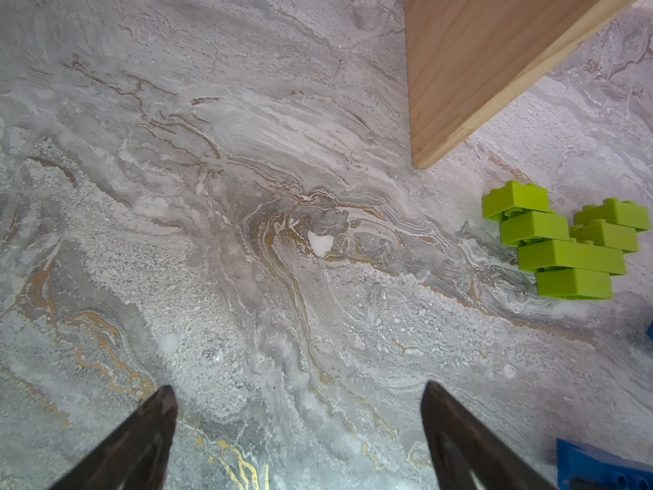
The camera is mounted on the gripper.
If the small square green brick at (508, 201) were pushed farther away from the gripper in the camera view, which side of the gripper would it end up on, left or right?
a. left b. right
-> b
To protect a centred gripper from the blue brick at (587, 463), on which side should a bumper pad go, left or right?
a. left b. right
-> b
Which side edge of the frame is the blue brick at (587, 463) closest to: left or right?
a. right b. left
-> a
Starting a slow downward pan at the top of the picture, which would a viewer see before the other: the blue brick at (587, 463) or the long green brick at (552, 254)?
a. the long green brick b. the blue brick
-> a
